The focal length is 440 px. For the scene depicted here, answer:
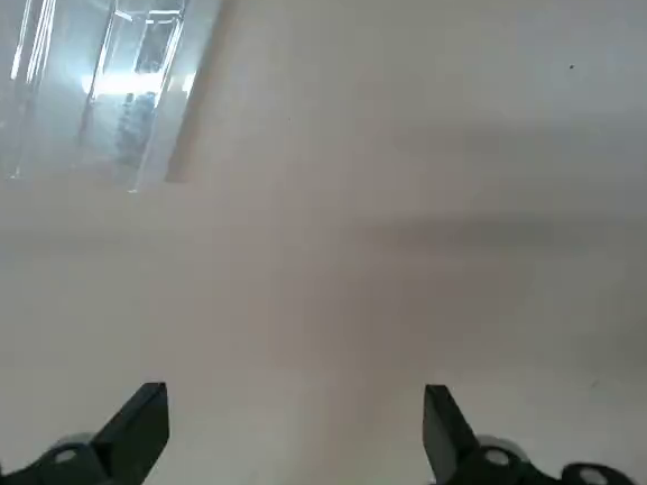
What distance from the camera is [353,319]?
1.790 ft

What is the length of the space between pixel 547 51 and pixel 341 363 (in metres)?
0.426

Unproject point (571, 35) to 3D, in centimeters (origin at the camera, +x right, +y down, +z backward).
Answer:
(25.0, -20.9, -44.0)

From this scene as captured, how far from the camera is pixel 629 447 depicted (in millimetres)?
581

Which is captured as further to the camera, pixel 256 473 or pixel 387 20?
pixel 256 473

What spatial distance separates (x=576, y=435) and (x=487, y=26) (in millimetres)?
529

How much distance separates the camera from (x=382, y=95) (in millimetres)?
467

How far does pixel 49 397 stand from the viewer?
1.989 ft

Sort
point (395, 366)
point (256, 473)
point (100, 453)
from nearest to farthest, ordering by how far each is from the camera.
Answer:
point (100, 453), point (395, 366), point (256, 473)

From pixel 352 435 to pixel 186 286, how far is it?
0.305m

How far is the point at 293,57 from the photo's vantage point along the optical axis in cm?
46.0

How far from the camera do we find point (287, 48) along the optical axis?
45.7 centimetres

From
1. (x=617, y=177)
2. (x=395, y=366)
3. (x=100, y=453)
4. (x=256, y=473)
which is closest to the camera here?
(x=100, y=453)

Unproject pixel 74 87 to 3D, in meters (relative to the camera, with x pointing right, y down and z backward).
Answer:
(-0.273, -0.170, -0.475)

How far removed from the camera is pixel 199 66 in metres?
0.466

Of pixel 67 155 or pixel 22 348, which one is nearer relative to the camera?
pixel 67 155

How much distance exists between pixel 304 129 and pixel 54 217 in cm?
32.4

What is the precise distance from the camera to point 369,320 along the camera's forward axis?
0.545 metres

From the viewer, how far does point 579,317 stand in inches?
20.84

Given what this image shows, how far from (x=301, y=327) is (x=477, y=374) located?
236 mm

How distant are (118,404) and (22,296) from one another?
0.634ft

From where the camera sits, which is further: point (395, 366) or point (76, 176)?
point (395, 366)

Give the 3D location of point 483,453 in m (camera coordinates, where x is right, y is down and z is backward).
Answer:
(0.036, 0.048, -0.097)
